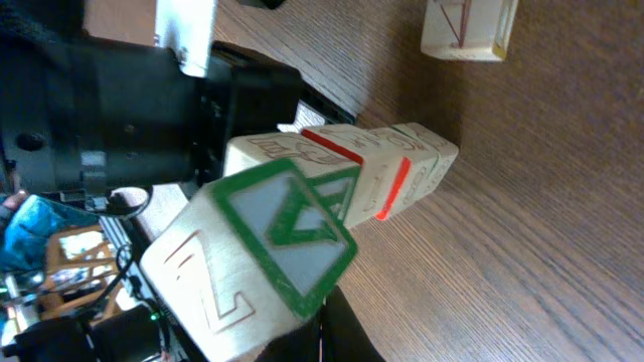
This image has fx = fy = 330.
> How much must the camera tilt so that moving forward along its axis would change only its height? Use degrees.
roughly 40°
